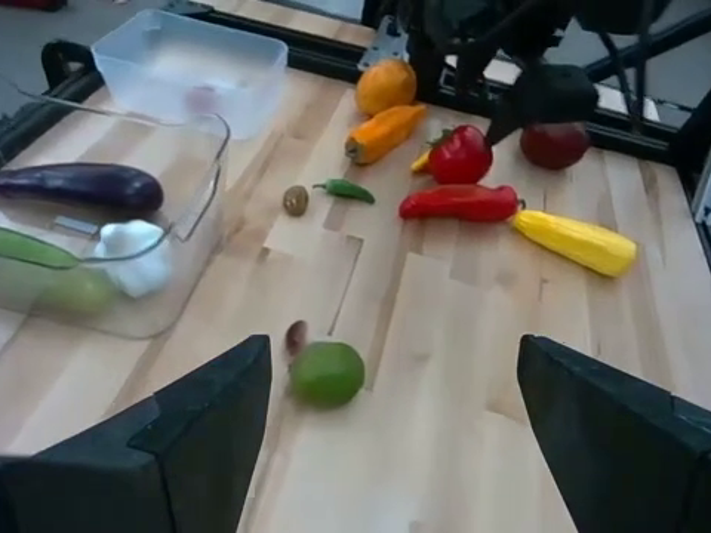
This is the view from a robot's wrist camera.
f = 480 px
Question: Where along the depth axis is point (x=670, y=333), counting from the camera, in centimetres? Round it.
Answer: 44 cm.

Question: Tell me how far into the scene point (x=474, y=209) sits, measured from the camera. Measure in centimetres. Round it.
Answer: 49 cm.

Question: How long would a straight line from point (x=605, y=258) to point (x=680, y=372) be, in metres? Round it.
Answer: 0.12 m.

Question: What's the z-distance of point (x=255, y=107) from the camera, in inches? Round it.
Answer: 21 in.

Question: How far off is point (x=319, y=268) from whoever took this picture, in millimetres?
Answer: 437 mm.

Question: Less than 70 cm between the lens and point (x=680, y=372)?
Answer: Yes.

